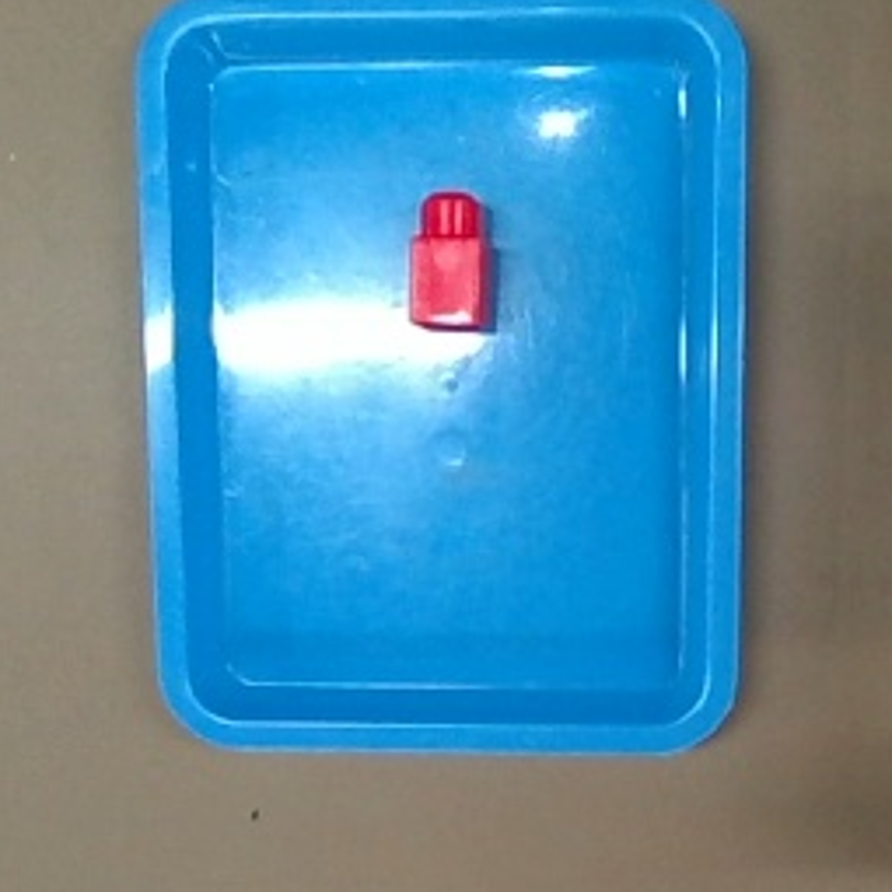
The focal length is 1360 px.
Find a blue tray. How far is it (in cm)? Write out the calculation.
Location: (435, 540)
Endpoints: (148, 369), (739, 369)
Size in pixels = 739 - 148 = 591 px
True size ~ 26.5 cm
Depth = focal length * true size / size in pixels = 1360 * 26.5 / 591 = 61.0 cm
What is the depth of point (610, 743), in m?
0.622
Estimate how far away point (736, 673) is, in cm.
61.9
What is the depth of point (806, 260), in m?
0.611
